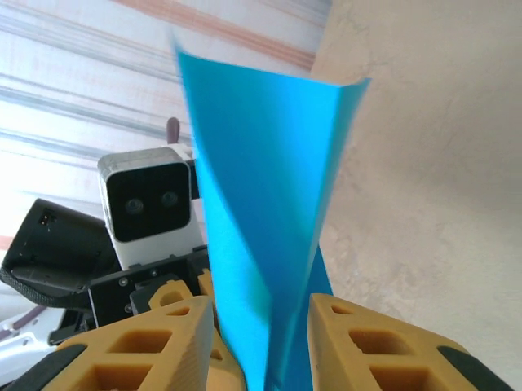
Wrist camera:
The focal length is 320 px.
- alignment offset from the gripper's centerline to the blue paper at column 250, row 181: left: 3 millimetres; up: 36 millimetres
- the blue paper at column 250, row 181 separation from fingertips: 38 millimetres
